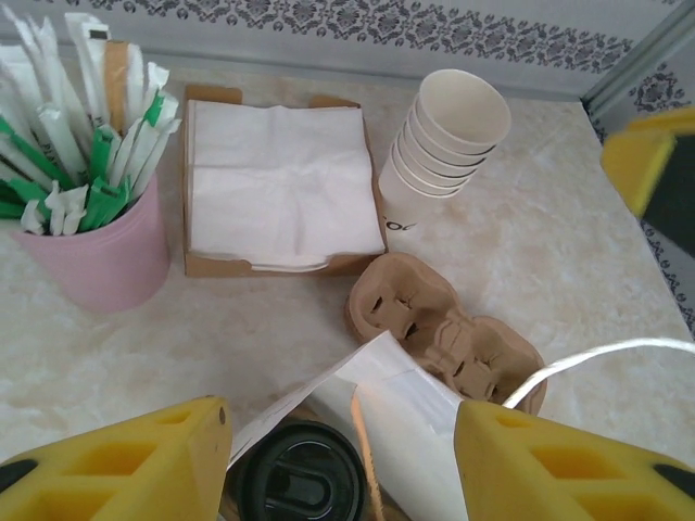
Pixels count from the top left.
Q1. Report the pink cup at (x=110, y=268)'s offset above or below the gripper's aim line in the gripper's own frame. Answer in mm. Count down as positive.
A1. 75

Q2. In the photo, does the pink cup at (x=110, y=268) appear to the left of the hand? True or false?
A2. True

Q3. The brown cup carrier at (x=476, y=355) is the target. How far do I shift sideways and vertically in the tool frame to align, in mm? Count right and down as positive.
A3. 143, 218

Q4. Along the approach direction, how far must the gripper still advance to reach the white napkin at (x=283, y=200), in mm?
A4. 369

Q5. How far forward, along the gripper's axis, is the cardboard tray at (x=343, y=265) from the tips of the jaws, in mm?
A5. 341

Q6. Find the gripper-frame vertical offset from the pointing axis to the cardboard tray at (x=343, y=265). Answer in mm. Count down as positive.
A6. 130

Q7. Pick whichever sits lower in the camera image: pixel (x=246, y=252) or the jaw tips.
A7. The jaw tips

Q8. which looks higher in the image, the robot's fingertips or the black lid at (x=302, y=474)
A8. The robot's fingertips

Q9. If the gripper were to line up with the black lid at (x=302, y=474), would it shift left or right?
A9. left

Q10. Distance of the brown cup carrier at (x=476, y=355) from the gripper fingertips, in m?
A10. 0.398

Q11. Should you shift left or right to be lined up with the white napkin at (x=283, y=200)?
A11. left

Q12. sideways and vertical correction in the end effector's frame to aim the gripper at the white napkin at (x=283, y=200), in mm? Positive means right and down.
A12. -63, 67

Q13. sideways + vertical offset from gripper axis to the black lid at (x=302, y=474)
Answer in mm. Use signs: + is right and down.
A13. -27, 175

